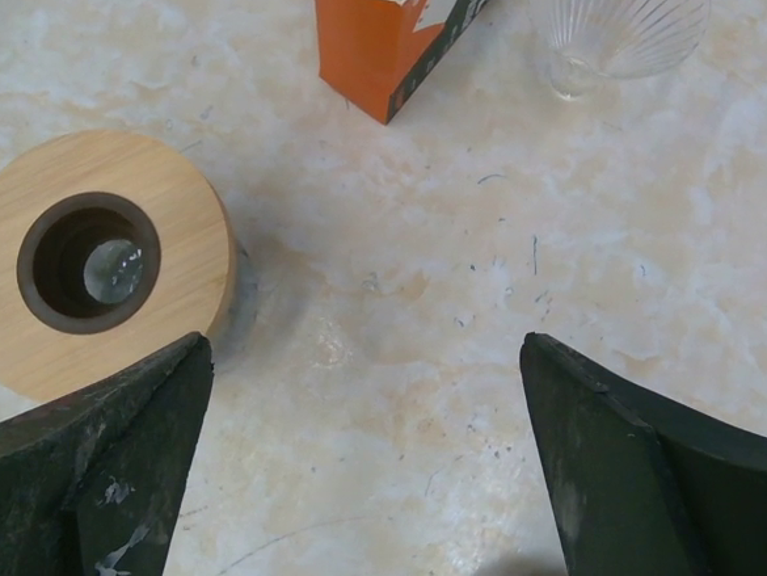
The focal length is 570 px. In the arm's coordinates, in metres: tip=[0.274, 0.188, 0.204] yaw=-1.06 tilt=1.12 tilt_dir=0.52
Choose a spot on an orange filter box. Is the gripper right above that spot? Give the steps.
Orange filter box: at (386, 37)
Going straight down, the gripper lands at: (377, 381)
Error right in the image ≈ 0.004 m
Error up in the image ≈ 0.152 m
Image right, in the arm's axes = (cos(yaw), sin(yaw)) = (cos(-1.06), sin(-1.06)) = (0.489, -0.872)
Image up, in the arm's axes = (-sin(yaw), cos(yaw)) = (0.872, 0.489)
Move = error right × image right + error up × image up = 0.004 × (0.489, -0.872) + 0.152 × (0.872, 0.489) = (0.135, 0.071) m
New position = tip + move = (0.274, 0.188) + (0.135, 0.071) = (0.409, 0.259) m
Length of the move = √(0.135² + 0.071²) = 0.153 m
Lined up (within 0.02 m)? 0.153 ≥ 0.02, so no
